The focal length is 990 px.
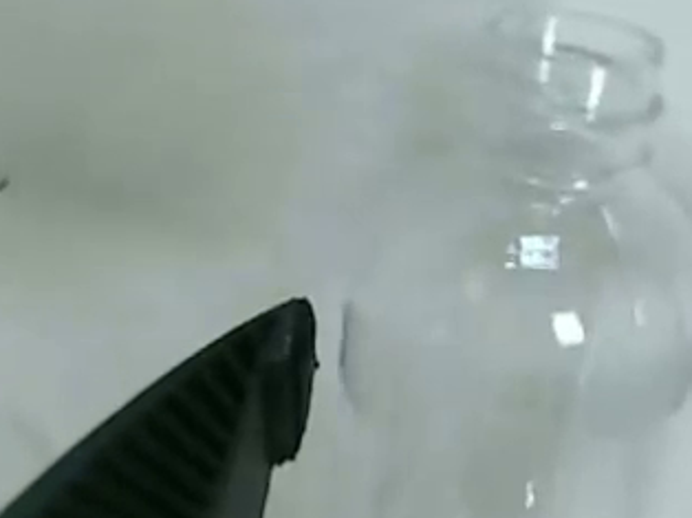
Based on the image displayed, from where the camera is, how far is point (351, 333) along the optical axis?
0.497 feet

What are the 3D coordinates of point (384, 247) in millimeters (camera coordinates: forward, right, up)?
(145, 6, 2)

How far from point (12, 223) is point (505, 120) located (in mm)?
72

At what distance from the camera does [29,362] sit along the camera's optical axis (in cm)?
15.6

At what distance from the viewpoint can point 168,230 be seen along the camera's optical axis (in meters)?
0.145

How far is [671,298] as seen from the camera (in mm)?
145

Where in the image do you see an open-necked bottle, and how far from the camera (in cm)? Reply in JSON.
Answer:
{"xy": [514, 369], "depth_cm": 14.6}

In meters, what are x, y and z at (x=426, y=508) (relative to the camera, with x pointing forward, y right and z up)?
(0.160, 0.013, -0.040)

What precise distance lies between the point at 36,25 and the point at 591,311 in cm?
8.7

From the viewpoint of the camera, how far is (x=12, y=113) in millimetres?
139

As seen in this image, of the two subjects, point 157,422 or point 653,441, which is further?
point 653,441

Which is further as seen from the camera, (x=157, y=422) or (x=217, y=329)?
(x=217, y=329)

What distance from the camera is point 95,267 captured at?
0.487 ft

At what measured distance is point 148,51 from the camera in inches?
5.30

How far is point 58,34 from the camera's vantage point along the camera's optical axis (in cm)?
13.4

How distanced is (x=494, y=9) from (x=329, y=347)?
57mm
